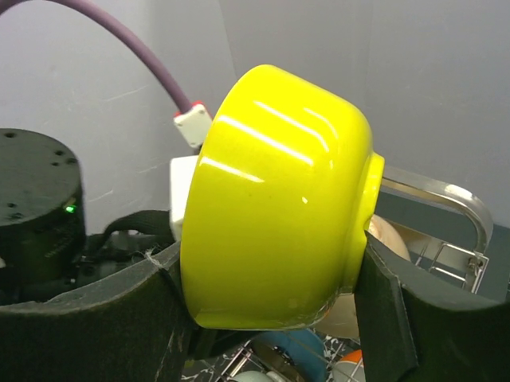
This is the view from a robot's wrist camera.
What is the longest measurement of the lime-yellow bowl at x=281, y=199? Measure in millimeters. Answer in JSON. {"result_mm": 86}
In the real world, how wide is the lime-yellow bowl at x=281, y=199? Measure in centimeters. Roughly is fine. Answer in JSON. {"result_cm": 6}
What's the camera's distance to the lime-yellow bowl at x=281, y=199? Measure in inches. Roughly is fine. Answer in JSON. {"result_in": 4}
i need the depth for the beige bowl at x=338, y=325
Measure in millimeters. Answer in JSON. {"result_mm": 277}
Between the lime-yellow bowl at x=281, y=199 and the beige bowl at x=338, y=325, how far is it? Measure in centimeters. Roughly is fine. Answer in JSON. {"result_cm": 21}
